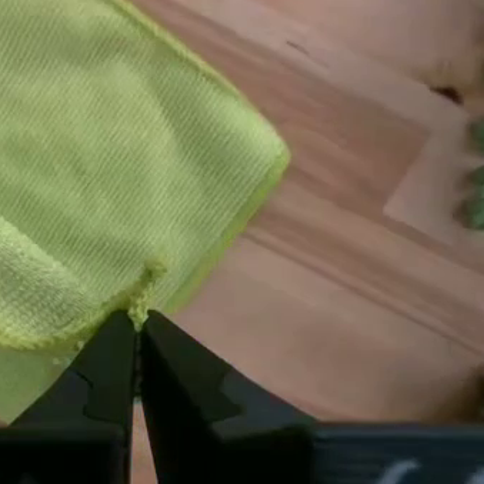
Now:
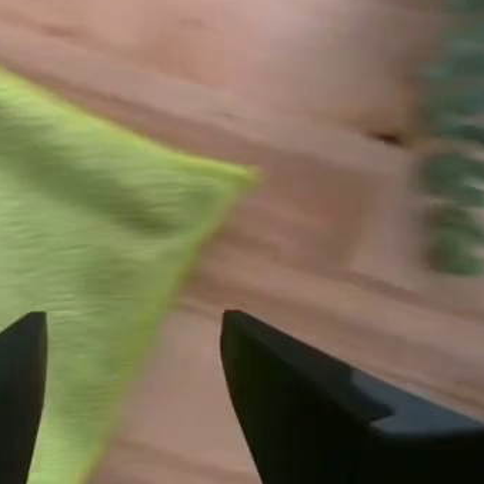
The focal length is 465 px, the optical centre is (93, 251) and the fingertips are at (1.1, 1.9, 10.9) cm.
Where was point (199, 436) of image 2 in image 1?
[240, 348]
